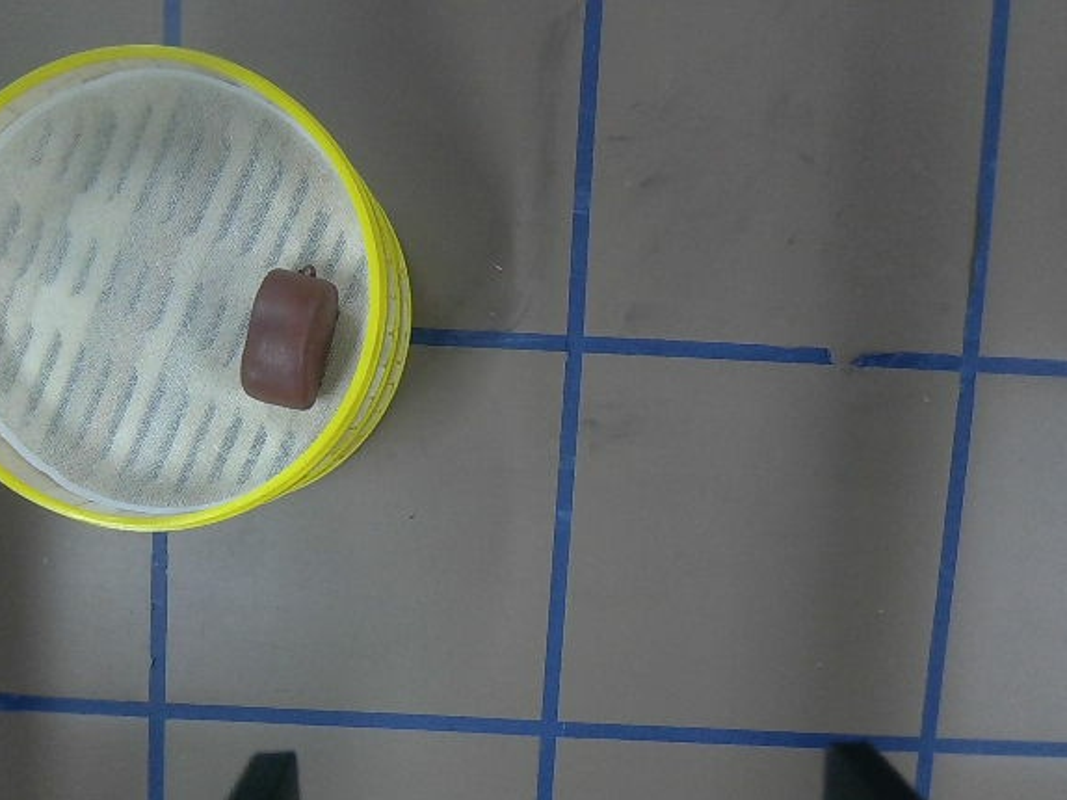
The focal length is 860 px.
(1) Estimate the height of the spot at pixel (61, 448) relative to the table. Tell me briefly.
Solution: It's 8.9 centimetres up.
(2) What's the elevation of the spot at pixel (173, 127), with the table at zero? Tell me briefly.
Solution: It's 8.8 centimetres up.
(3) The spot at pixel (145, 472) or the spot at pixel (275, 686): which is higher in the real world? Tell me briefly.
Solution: It's the spot at pixel (145, 472).
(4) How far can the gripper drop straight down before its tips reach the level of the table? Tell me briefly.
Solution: I'd estimate 36.3 centimetres.
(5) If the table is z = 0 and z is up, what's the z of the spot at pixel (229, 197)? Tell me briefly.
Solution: Its height is 8.6 centimetres.
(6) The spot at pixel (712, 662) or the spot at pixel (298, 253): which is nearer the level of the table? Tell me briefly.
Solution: It's the spot at pixel (712, 662).
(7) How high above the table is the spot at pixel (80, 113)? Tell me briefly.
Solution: It's 8.9 centimetres up.
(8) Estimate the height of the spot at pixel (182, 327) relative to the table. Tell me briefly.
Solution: It's 8.6 centimetres up.
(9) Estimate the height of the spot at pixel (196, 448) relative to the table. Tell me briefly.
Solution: It's 8.7 centimetres up.
